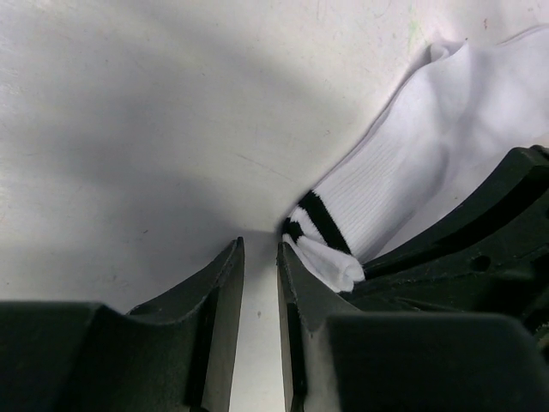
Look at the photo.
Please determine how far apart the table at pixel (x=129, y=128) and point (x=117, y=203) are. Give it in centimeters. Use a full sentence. The table at pixel (x=129, y=128) and point (x=117, y=203) sit about 3 cm from each other.
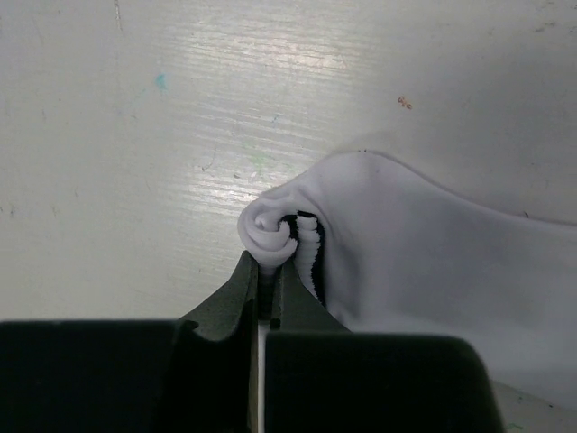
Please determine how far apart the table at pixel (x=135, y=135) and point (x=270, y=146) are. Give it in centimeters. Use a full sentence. The table at pixel (x=135, y=135) and point (x=270, y=146) sit about 7 cm from each other.
